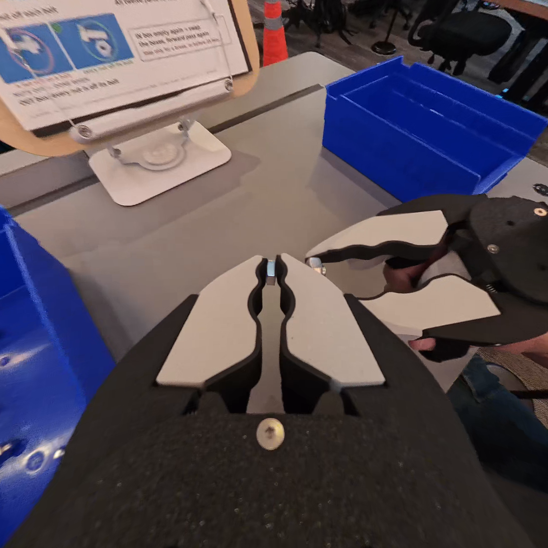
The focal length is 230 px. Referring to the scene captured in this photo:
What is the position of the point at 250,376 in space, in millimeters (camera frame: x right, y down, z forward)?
(-7, 32, 71)

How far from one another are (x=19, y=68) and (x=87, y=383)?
309 millimetres

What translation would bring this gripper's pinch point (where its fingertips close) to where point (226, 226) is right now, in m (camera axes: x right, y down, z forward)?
(-0.075, -0.067, 0.224)

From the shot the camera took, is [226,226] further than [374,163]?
No

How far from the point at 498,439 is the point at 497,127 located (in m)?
0.504

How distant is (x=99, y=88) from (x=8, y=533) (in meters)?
0.438

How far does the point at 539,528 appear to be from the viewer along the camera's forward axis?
0.214 m

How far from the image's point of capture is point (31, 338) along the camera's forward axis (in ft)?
0.900

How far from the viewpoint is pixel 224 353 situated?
0.070 m

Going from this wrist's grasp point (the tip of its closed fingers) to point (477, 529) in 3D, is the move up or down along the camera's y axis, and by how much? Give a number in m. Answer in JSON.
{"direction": "down", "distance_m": 0.052}

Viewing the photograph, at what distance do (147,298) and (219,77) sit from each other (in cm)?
31.8

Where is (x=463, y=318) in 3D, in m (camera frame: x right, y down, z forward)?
(0.099, 0.023, 0.120)

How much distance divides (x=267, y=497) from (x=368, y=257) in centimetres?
14.2

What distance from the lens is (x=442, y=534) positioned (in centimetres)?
3.7

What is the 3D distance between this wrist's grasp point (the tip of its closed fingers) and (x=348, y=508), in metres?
0.116

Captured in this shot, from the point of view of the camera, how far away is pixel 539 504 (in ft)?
0.744

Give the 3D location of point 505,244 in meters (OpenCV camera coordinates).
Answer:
(0.132, -0.017, 0.131)

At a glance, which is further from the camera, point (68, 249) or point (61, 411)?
point (68, 249)

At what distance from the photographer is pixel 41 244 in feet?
1.115

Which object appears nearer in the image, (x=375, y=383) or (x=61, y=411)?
(x=375, y=383)

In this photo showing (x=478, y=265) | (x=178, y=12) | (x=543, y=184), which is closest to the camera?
(x=478, y=265)

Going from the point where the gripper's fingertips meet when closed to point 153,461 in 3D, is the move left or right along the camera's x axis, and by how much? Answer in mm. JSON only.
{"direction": "left", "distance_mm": 22}

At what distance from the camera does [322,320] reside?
0.082 m

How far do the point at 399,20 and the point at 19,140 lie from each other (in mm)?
4252

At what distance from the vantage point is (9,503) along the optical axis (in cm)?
20.7

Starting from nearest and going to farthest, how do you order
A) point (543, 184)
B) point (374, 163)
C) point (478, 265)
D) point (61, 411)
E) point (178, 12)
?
point (478, 265), point (61, 411), point (178, 12), point (374, 163), point (543, 184)

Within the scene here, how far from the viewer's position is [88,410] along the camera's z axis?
57 millimetres
